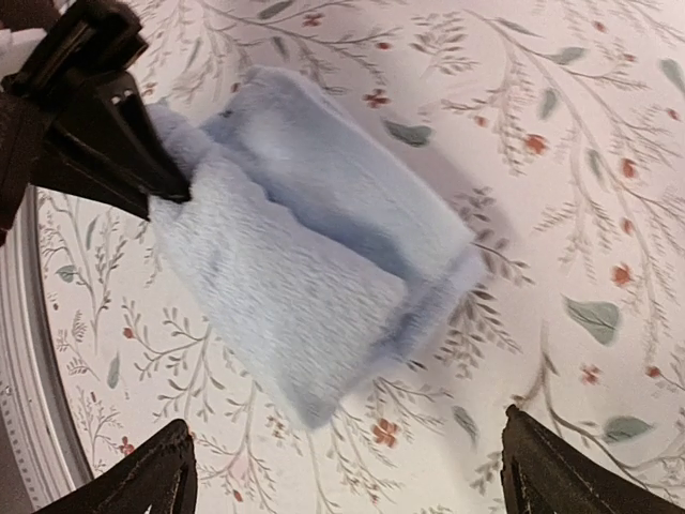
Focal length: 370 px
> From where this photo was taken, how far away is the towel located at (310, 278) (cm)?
12.9 centimetres or so.
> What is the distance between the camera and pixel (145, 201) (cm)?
About 15.6 centimetres.
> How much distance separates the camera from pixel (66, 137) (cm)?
I'd say 12.1 centimetres.
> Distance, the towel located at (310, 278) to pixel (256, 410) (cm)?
The distance is about 9.7 centimetres.
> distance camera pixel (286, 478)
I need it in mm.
Pixel (286, 478) sits about 170 millimetres away.
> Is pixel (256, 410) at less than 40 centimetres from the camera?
yep
